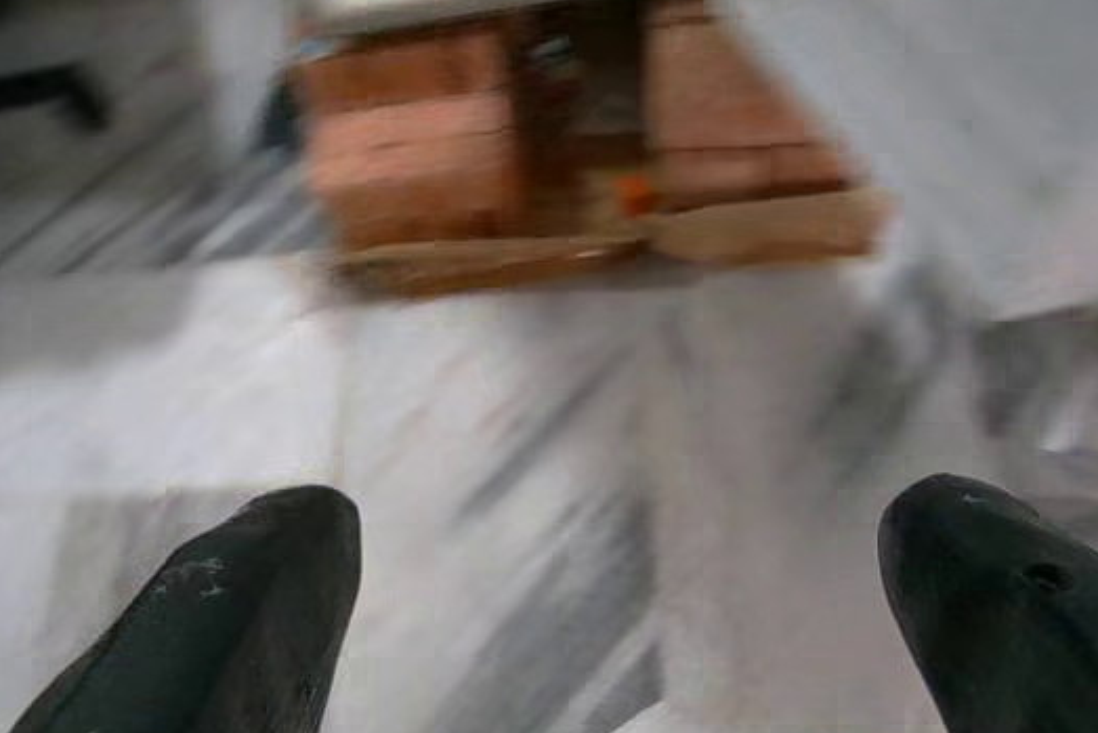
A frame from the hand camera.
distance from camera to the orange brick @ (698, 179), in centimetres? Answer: Depth: 82.0 cm.
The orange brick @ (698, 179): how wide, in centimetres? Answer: 5.0 cm, roughly.
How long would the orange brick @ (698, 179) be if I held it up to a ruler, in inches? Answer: About 4.2 in, I think.
